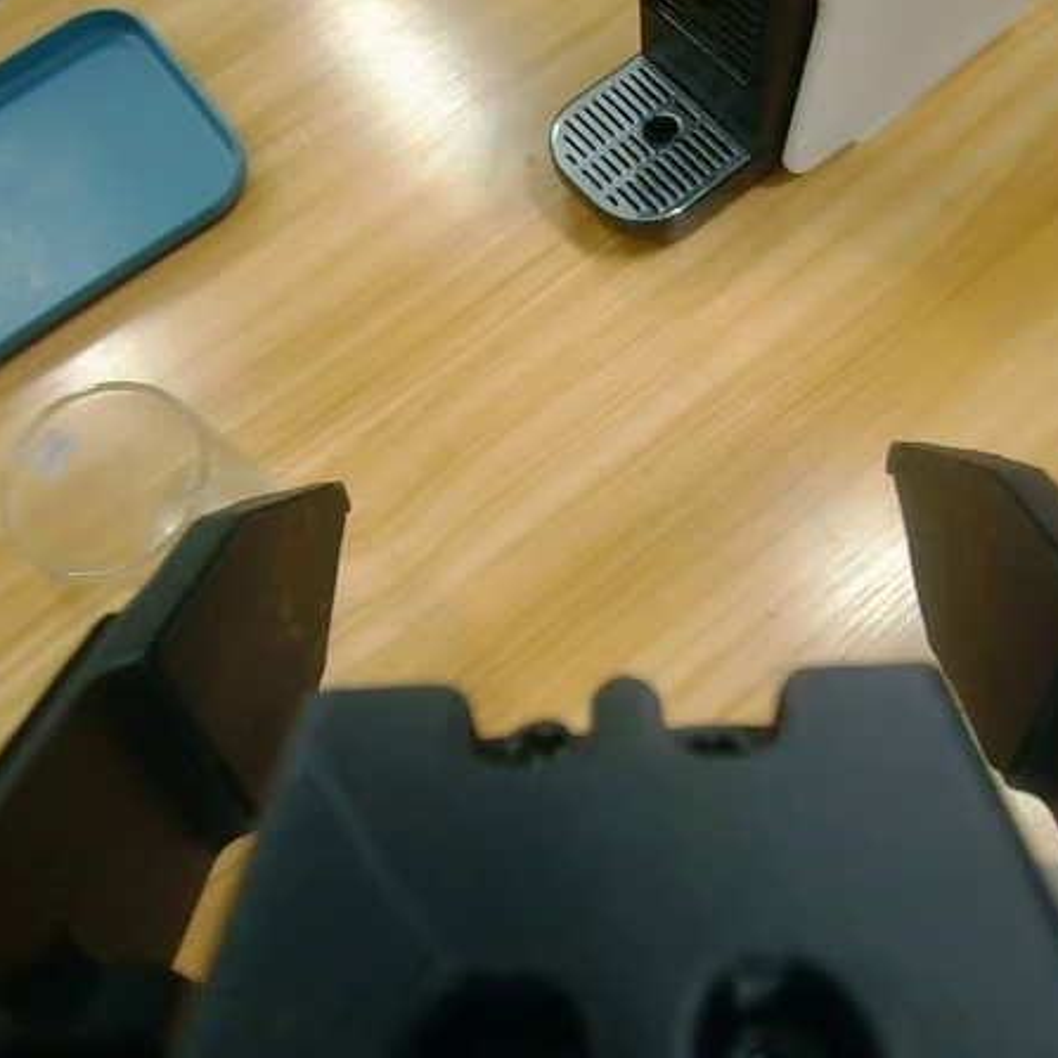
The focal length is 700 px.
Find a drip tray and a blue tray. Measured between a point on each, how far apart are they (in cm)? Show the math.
Drip tray: pixel (637, 147), depth ≈ 33.7 cm
Blue tray: pixel (55, 176), depth ≈ 36.5 cm
Offset across the image ≈ 30.6 cm
Depth offset = 36.5 - 33.7 = 2.8 cm
Distance = √(offset across the image² + depth offset²) = √(30.6² + 2.8²) = 30.7 cm
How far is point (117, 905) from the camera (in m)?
0.070
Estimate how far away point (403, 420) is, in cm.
33.1
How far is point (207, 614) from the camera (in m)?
0.083
